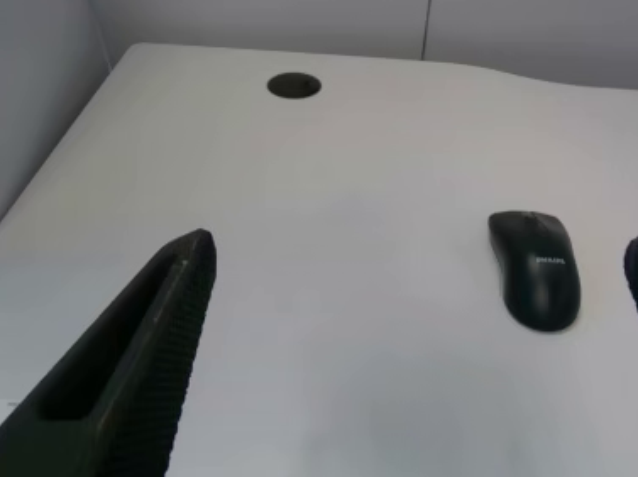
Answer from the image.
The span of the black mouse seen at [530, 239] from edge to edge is 5.0 centimeters.
